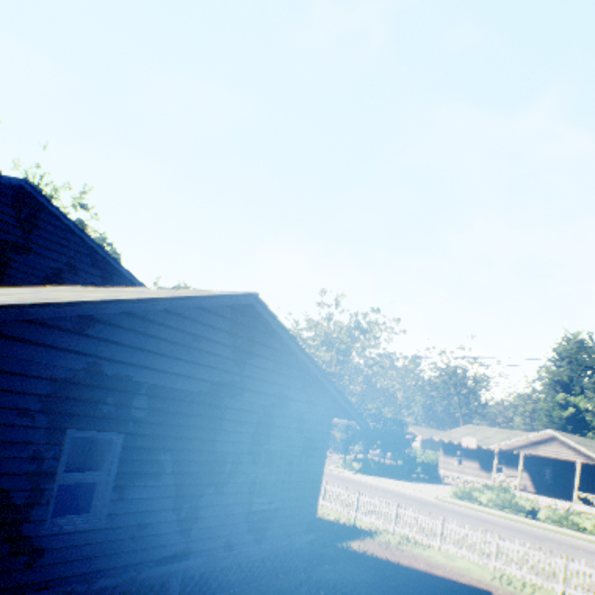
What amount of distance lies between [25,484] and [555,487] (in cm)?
4645

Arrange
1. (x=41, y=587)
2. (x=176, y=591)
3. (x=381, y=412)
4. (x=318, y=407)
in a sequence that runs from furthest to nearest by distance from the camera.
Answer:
(x=381, y=412), (x=318, y=407), (x=176, y=591), (x=41, y=587)

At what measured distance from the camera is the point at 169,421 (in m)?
9.67

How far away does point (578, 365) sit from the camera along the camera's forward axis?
3286 centimetres

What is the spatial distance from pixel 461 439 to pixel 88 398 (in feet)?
163

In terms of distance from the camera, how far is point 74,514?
12788 millimetres

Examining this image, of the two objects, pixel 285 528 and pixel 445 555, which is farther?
pixel 445 555

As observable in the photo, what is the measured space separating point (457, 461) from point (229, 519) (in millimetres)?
50068

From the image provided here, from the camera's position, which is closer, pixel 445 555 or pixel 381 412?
pixel 445 555

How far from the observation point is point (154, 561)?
9.29 m

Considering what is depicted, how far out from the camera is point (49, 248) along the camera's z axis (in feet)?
60.9

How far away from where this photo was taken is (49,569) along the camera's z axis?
25.4 ft

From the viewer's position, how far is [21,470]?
7485mm

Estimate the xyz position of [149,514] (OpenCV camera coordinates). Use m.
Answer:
(-2.72, 4.11, 9.24)

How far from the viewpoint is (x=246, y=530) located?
11.4 m

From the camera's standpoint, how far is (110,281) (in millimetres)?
20387

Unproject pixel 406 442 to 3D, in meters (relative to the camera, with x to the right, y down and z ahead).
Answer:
(11.30, 15.15, 49.06)

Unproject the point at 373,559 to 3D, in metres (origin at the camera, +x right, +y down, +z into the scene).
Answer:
(2.55, 8.84, 15.53)

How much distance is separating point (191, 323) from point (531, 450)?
129 ft

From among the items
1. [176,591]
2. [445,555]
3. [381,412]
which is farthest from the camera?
[381,412]

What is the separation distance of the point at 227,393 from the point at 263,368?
1.30 metres

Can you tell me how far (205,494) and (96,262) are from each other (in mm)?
12179

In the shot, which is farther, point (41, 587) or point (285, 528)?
point (285, 528)
